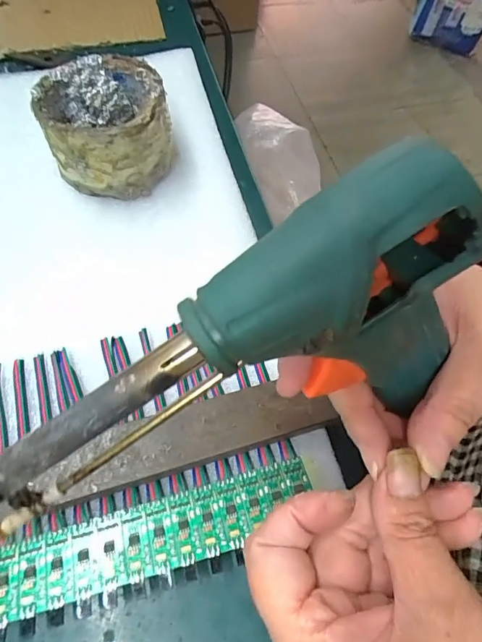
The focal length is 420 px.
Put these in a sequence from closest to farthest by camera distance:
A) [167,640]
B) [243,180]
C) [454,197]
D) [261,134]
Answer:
[454,197] < [167,640] < [243,180] < [261,134]

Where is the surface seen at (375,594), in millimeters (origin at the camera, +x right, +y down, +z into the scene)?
(51, 104, 161)

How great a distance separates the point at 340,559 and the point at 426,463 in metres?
0.049

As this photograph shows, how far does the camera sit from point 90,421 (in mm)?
125

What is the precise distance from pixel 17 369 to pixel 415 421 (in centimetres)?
21.3

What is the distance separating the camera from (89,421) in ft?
0.411

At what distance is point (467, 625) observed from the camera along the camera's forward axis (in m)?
0.123

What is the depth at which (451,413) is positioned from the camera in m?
0.160

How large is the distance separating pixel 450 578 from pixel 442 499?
0.037m

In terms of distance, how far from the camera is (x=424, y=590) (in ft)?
0.436

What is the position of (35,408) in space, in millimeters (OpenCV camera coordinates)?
(-114, 48, 235)

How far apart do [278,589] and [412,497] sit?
2.25 inches

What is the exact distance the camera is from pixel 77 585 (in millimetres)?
193

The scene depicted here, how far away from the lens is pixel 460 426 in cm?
16.0

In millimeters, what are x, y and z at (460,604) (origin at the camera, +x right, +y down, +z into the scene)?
(66, 85, 127)

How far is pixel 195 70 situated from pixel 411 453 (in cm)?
35.1

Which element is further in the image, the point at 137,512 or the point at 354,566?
the point at 137,512

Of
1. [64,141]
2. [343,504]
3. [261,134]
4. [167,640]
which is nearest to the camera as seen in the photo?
[343,504]

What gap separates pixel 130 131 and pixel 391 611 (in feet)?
0.914

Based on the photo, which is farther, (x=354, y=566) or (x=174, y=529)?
(x=174, y=529)

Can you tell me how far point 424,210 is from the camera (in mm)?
109

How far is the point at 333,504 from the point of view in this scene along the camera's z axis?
15.7 cm

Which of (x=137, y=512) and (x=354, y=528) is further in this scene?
(x=137, y=512)
